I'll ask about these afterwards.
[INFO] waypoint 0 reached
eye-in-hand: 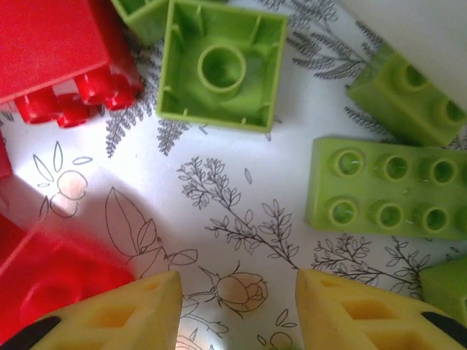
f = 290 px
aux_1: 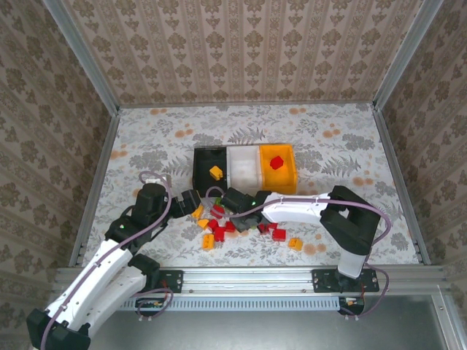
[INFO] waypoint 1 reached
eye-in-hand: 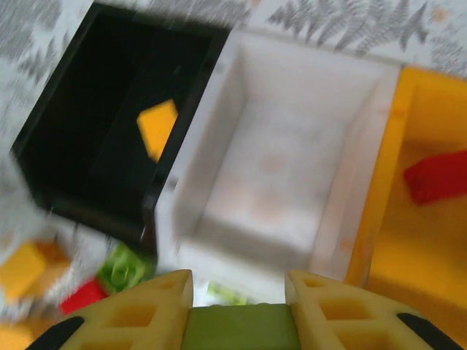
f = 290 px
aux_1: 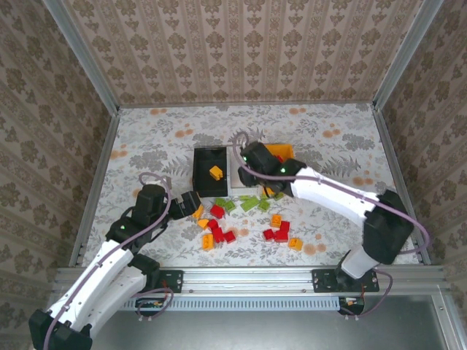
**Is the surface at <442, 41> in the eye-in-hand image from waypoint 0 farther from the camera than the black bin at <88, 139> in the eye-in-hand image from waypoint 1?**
no

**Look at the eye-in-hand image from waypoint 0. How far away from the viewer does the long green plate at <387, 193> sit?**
0.096m

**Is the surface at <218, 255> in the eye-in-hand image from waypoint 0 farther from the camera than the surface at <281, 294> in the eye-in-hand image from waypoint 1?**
no

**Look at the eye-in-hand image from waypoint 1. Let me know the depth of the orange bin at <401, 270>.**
0.223m

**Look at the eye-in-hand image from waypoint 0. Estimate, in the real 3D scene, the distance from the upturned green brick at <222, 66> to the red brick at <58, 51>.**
0.043m

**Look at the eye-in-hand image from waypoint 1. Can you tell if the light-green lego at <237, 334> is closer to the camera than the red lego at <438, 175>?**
yes

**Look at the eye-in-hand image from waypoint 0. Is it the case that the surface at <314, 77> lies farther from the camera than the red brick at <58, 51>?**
yes

